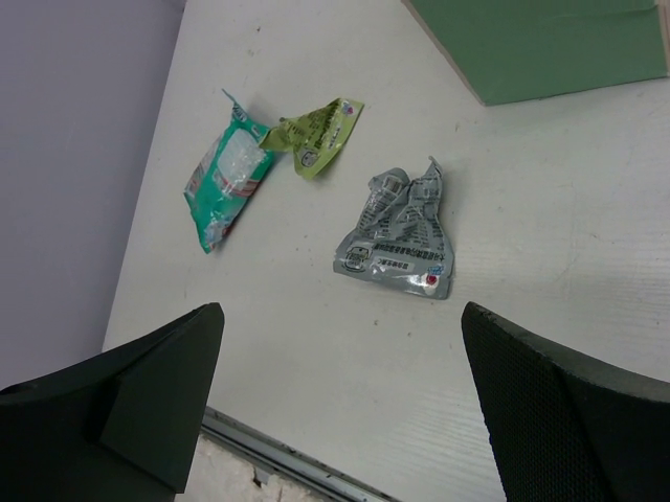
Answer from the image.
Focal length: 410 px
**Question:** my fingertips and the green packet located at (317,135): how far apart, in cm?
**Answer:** About 29.1 cm straight-line.

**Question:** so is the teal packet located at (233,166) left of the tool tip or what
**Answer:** Yes

